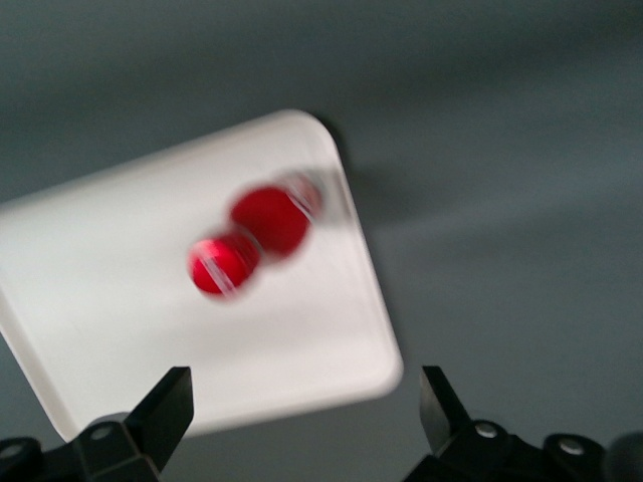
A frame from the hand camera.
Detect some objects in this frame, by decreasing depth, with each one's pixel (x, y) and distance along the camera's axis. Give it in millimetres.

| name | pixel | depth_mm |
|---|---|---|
| white tray | [98, 300] | 372 |
| red plastic bottle | [268, 223] | 234 |

